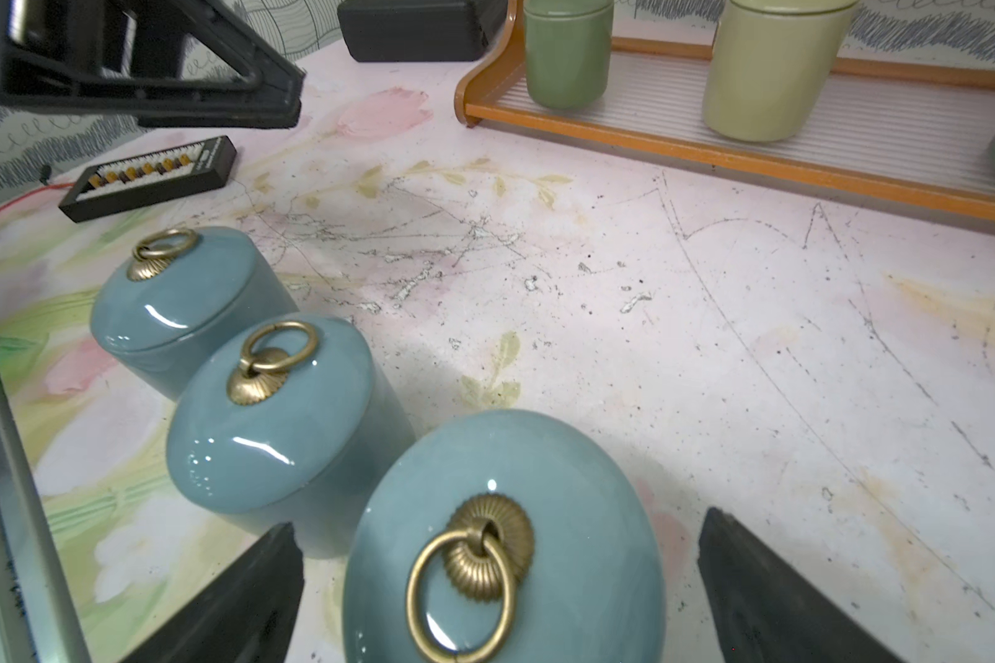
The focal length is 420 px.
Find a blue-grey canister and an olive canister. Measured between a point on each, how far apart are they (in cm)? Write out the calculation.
Blue-grey canister: pixel (505, 580), depth ~ 9.1 cm
Olive canister: pixel (790, 7), depth ~ 25.9 cm
Offset across the image ~ 29.2 cm
Depth offset = 25.9 - 9.1 = 16.8 cm
Straight-line distance = sqrt(offset across the image**2 + depth offset**2) = sqrt(29.2**2 + 16.8**2) = 33.7 cm
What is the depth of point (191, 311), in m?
0.183
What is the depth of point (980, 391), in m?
0.201
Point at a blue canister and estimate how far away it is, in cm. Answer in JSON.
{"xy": [195, 285], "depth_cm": 18.7}
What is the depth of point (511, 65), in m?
0.443
